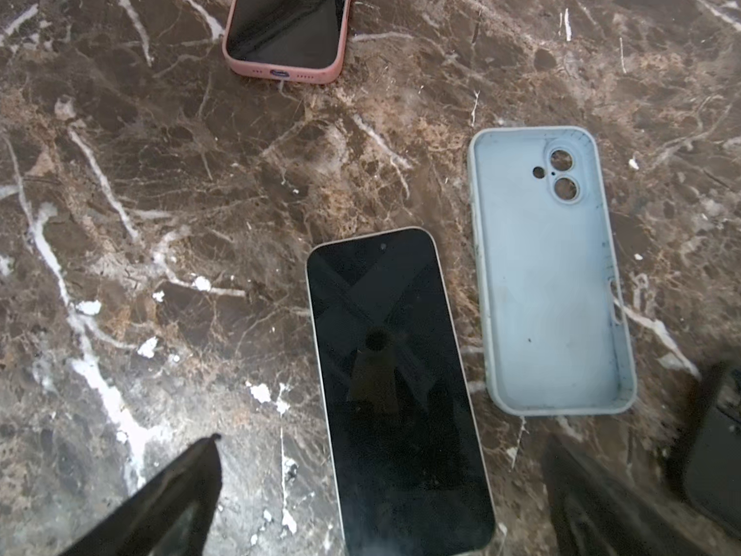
(1) If this photo were printed as a transparency, would the pink-cased phone appear on the right or left when viewed face-down?
Solution: right
(2) If you faced the camera, which of your ears, right or left, would be nearer to the pink-cased phone?
Solution: right
(3) Which side edge, right or left, could the pale blue case at (556,337) reach with the shorter sideways trip?
Solution: right
(4) If this photo were printed and then turned round through a half circle, which side would the pale blue case at (556,337) be on, right or left?
Solution: left
